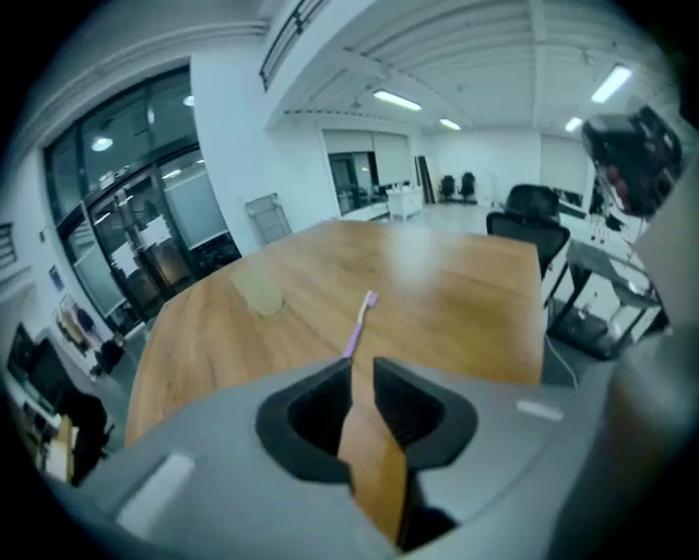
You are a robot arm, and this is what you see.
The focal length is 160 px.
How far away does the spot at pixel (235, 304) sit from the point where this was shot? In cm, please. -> About 33.2 centimetres.
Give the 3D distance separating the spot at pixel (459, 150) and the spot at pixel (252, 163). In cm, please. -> About 513.8 centimetres.
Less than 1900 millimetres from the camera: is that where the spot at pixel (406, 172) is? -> No.
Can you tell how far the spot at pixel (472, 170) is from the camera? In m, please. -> About 3.513 metres.
